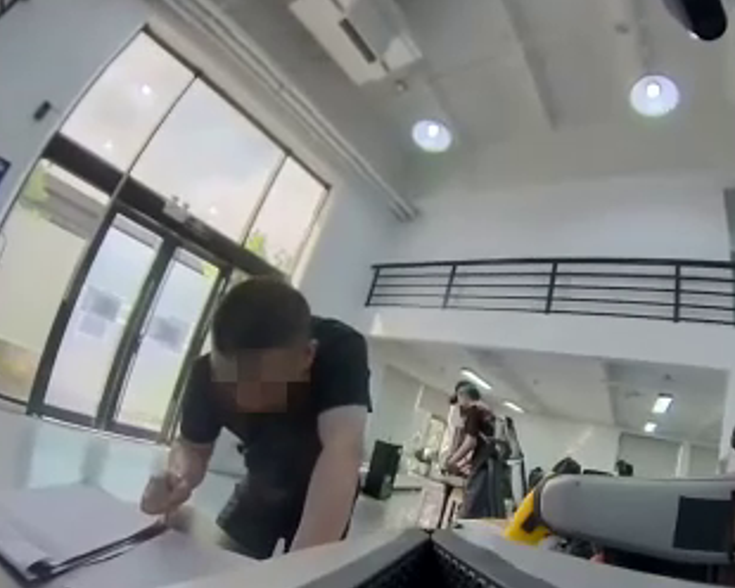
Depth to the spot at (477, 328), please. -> Maybe 4.365 m.
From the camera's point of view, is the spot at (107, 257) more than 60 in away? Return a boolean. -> true
